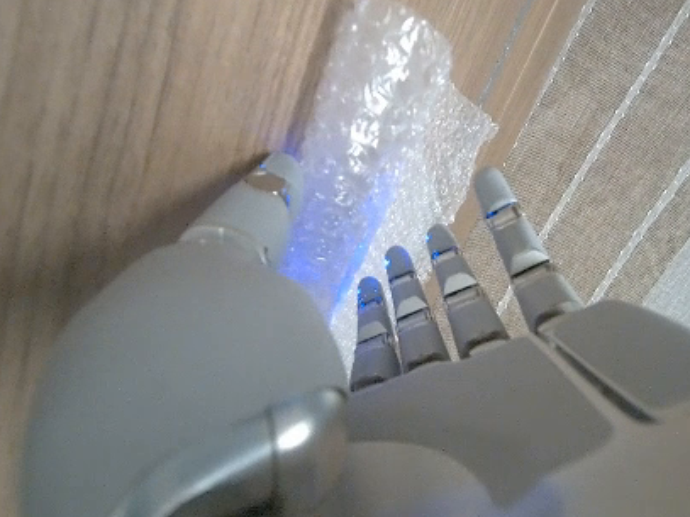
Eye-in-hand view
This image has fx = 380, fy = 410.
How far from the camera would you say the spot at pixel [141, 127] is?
approximately 96 mm
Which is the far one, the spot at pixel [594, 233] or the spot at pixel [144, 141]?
the spot at pixel [594, 233]
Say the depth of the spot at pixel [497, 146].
approximately 448 mm
